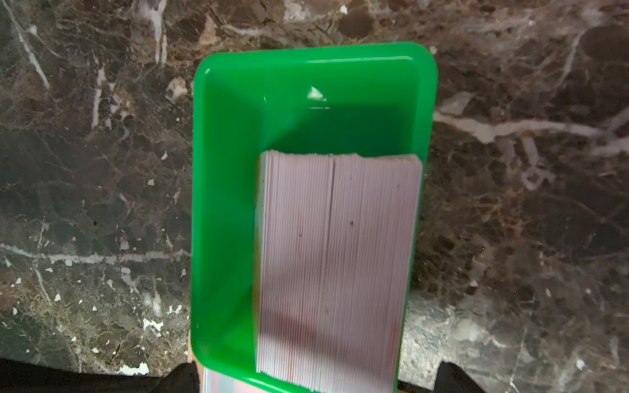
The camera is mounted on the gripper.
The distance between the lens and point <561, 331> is 11.6cm.
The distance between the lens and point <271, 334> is 10.9cm.
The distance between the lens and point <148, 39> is 18.3cm.
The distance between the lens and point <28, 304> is 24.4cm.
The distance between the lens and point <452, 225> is 12.9cm.
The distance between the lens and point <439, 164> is 13.0cm.
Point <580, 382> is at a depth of 11.4cm.
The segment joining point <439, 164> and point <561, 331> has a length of 8.4cm.
